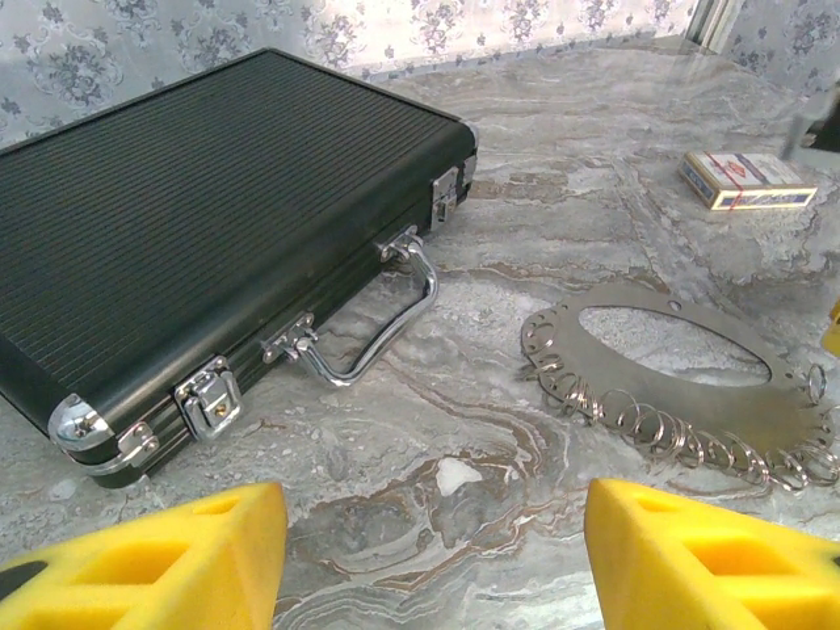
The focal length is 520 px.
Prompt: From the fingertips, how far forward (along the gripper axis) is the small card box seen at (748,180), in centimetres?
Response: around 35.1 centimetres

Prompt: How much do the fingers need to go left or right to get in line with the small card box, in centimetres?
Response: right 25.4 centimetres

